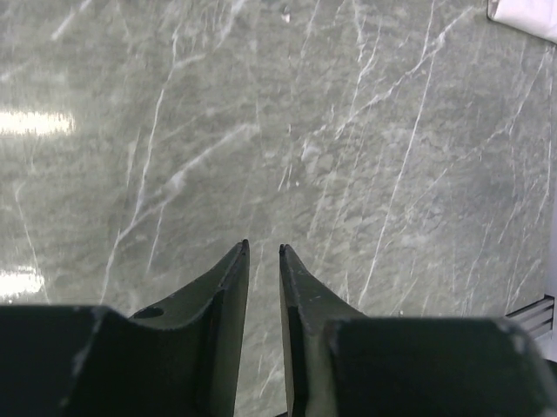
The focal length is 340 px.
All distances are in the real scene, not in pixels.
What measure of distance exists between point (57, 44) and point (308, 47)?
216 mm

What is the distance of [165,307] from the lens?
78 mm

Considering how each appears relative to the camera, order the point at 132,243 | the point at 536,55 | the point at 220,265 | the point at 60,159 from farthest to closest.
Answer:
the point at 536,55 → the point at 132,243 → the point at 60,159 → the point at 220,265

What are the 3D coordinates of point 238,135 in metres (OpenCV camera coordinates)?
(-0.035, -0.069, 0.312)

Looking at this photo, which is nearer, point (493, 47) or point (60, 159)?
point (60, 159)

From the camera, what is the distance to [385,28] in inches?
15.11

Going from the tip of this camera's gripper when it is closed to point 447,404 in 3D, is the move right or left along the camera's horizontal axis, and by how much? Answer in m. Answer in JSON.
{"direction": "right", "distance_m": 0.020}

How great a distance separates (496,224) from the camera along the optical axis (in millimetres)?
553

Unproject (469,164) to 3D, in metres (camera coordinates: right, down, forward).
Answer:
(0.281, -0.068, 0.495)

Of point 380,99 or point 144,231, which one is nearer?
point 144,231

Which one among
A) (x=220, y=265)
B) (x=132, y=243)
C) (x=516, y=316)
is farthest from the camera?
(x=516, y=316)

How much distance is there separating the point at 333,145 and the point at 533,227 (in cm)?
49.0

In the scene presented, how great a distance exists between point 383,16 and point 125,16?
0.276 m

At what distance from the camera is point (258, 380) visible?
0.354m

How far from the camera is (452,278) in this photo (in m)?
0.507

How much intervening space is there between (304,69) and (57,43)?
8.22 inches

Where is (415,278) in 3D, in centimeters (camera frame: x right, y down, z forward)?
(18.9, 9.3, 46.3)

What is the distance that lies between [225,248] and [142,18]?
0.658ft

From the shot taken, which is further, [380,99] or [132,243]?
[380,99]

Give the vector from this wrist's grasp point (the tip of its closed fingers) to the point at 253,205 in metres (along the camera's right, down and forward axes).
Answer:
(-0.017, -0.023, 0.178)

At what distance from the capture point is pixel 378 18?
0.377 m

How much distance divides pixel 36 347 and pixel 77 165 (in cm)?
25.7

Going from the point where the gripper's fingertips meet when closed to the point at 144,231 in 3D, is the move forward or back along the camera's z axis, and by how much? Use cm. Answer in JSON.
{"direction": "forward", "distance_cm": 13.1}

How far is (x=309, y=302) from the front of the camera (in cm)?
8.3

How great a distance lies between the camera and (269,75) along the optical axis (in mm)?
320

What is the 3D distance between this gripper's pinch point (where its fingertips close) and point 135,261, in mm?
173

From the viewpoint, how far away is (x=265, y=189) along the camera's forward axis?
1.087ft
